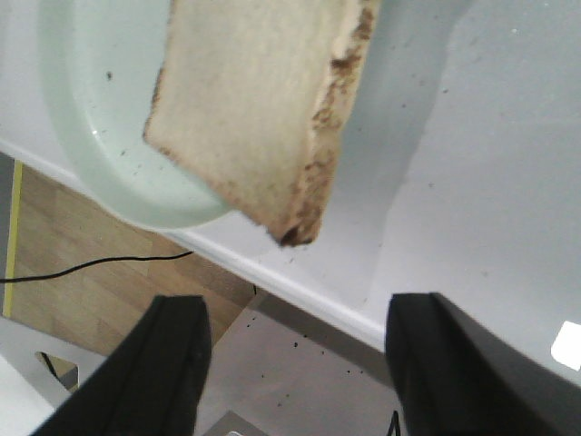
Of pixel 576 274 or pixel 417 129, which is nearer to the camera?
pixel 576 274

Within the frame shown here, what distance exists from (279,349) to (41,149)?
0.44m

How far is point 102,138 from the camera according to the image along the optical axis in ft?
0.85

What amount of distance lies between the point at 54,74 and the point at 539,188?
25.1 cm

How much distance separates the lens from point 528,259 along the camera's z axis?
0.522 feet

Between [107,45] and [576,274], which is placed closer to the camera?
[576,274]

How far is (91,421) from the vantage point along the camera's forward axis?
72 mm

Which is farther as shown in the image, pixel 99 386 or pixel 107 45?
pixel 107 45

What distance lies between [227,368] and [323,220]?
0.49 meters

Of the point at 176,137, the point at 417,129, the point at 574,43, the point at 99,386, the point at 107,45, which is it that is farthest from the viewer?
the point at 107,45

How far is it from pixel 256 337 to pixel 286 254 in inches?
19.36

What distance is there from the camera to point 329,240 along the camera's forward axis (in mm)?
198

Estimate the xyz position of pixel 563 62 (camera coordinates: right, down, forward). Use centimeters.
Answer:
(9.1, -4.8, 14.9)

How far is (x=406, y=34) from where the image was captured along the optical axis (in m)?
0.17

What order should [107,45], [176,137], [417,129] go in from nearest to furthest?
[417,129] → [176,137] → [107,45]

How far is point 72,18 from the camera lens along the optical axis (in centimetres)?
25.8

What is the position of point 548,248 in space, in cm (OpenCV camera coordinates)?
(9.0, 1.4, 15.6)

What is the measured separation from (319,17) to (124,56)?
0.14 meters

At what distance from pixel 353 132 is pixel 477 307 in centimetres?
8.4

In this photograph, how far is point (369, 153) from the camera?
184mm

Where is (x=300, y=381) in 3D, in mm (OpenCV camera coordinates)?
(17, 235, 605)

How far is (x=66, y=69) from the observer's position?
0.852 ft

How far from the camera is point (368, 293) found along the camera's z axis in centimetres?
19.1
